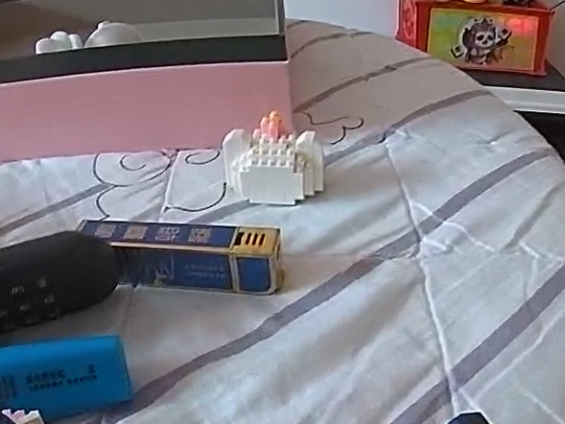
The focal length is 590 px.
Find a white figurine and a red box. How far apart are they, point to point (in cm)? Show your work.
White figurine: pixel (271, 166), depth ≈ 24.7 cm
Red box: pixel (474, 36), depth ≈ 112.8 cm
Difference in the image plane ≈ 68.1 cm
Depth difference = 112.8 - 24.7 = 88.1 cm
Straight-line distance = √(difference in the image plane² + depth difference²) = √(68.1² + 88.1²) = 111.4 cm
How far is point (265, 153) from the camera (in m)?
0.25
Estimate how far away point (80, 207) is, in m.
0.27
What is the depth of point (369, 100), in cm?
33.5
